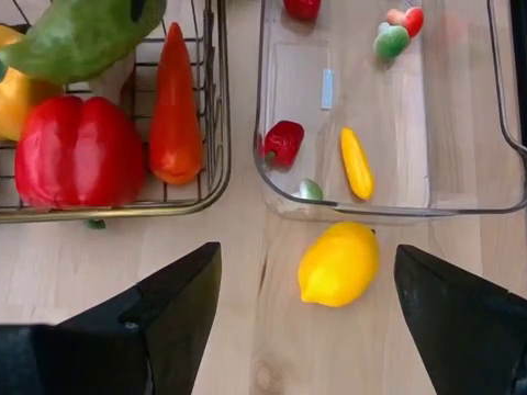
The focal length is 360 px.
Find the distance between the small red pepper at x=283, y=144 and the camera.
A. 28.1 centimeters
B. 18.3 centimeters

A

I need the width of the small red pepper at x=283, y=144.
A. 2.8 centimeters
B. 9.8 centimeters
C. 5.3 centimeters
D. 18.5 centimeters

A

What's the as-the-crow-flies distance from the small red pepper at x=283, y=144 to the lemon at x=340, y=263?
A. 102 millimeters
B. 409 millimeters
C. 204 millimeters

A

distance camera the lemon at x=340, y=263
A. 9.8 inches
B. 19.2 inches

A

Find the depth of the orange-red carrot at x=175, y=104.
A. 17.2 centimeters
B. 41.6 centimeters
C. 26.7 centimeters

C

